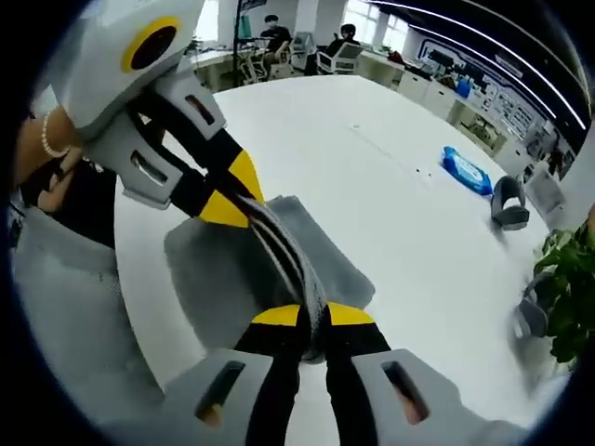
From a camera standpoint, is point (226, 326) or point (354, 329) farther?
point (226, 326)

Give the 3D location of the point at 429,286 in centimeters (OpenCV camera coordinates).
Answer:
(17.3, 9.9, 23.1)

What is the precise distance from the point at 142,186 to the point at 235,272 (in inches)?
6.37

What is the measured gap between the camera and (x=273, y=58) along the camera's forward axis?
2279 mm

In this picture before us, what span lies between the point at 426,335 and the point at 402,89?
2868 millimetres

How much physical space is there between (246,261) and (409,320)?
21.9 cm

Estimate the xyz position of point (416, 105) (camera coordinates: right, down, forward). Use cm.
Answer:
(52.1, -53.6, 72.6)

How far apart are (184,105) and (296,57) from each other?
425.9 centimetres

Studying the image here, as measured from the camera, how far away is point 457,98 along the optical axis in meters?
1.562

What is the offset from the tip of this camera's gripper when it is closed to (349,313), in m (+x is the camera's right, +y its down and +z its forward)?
(0.010, -0.006, -0.036)

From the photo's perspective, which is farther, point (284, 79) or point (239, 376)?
point (284, 79)

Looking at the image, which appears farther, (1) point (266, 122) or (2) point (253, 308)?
(1) point (266, 122)

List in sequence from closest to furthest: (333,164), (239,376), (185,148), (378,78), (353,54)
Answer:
(239,376)
(185,148)
(333,164)
(353,54)
(378,78)

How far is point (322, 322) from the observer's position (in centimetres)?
9.8

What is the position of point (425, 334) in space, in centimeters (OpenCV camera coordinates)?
(15.3, 15.3, 19.0)

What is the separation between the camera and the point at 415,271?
0.244m

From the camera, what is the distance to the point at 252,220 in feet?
0.466

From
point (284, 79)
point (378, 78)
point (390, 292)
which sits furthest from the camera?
point (378, 78)

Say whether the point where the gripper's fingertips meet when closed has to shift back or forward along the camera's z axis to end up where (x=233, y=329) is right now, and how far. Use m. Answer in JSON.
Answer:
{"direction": "forward", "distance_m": 0.054}

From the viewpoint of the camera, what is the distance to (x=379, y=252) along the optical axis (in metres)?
0.259

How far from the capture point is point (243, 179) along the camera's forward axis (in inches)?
5.37

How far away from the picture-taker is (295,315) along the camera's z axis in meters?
0.089

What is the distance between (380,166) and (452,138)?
19.22 inches

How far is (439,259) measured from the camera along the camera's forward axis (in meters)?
0.258

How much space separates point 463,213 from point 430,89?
2.436 meters

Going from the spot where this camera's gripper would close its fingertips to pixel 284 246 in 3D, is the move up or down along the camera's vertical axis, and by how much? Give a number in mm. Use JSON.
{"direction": "up", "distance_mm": 36}

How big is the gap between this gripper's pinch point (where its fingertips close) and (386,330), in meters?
0.134
